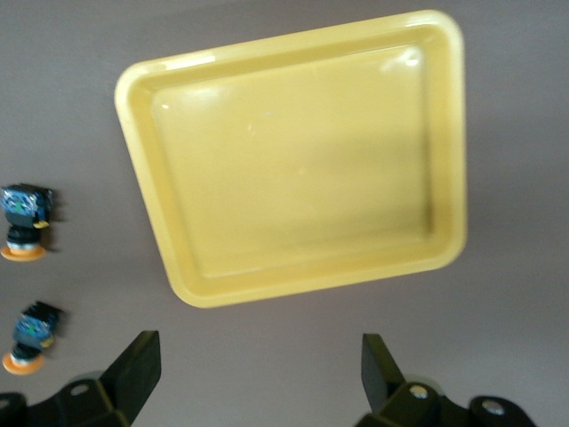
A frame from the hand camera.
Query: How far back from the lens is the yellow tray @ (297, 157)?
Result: Roughly 38 cm.
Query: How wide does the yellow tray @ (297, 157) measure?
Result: Around 33 cm across.
